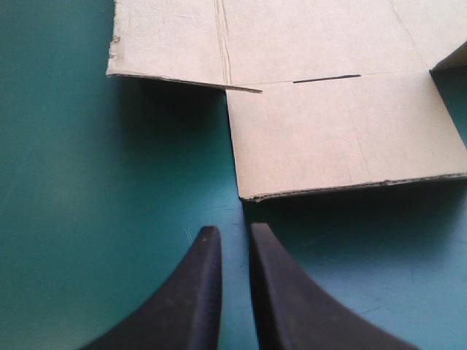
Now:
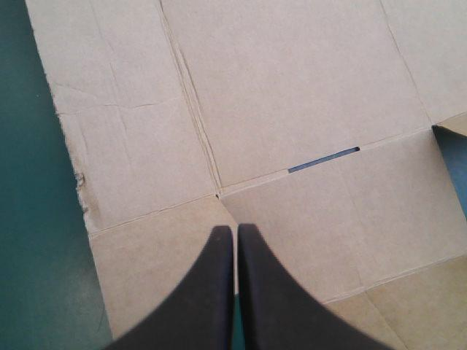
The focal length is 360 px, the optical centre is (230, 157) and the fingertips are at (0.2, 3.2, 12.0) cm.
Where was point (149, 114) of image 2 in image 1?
[185, 22]
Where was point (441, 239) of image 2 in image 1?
[438, 157]
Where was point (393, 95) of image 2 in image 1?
[394, 46]
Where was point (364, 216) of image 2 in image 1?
[359, 125]
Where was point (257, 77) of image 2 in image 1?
[279, 22]
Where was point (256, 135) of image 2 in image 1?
[270, 56]
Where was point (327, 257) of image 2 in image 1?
[319, 151]
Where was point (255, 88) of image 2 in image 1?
[275, 28]
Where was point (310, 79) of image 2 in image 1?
[323, 29]
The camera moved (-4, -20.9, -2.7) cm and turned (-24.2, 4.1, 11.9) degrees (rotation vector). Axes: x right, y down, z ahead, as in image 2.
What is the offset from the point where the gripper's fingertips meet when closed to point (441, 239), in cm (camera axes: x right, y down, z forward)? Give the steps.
Same point in image 1: (438, 157)
Lens distortion: small
Corrected for the turn = (438, 157) rotated by (24.2, -4.1, -11.9) degrees = (406, -47)
Parallax in y = -47 − 239 = -286 px
Pixels from centre = -47 − 157 = -204 px
Depth = (focal length × move down − pixels from centre × move ahead) / parallax = (360 × (-20.9) − (-204) × (-2.7)) / (-286) = (-7524 − 550.8) / (-286) = -8074.8 / (-286) = 28.2 cm
Right of the camera ≈ 16.3 cm
Down from the camera ≈ 6.4 cm
From the fingertips = (right, down, depth) − fingertips = (16.3, 6.4, 28.2) − (0.2, 3.2, 12.0) = (16.1, 3.2, 16.2) cm
Between the fingers? no
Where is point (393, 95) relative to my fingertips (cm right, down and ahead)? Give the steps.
Same point in image 1: (394, 46)
Lens distortion: small
Corrected for the turn = (394, 46) rotated by (24.2, -4.1, -11.9) degrees = (355, -193)
Parallax in y = -193 − 95 = -288 px
Pixels from centre = -193 − 157 = -350 px
Depth = (focal length × move down − pixels from centre × move ahead) / parallax = (360 × (-20.9) − (-350) × (-2.7)) / (-288) = (-7524 − 945) / (-288) = -8469 / (-288) = 29.4 cm
Right of the camera = (x − centre x) × depth / focal length = (393 − 230) × 29.4 / 360 = 13.3 cm
Down from the camera = (y − centre y) × depth / focal length = (95 − 157) × 29.4 / 360 = -5.1 cm
From the fingertips = (right, down, depth) − fingertips = (13.3, -5.1, 29.4) − (0.2, 3.2, 12.0) = (13.1, -8.3, 17.4) cm
Between the fingers? no
